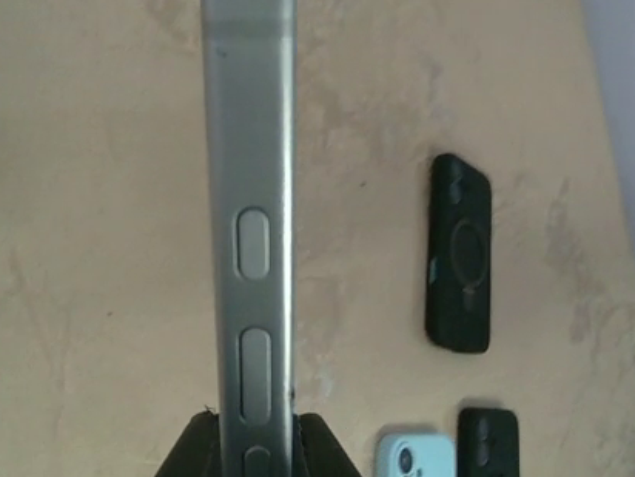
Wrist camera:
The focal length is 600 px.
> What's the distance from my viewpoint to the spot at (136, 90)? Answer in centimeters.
I'd estimate 29.9 centimeters.
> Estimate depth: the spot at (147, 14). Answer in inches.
Close to 12.2 inches.
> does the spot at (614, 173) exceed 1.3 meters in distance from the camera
Nope.
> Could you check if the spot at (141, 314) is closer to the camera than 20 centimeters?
Nope.
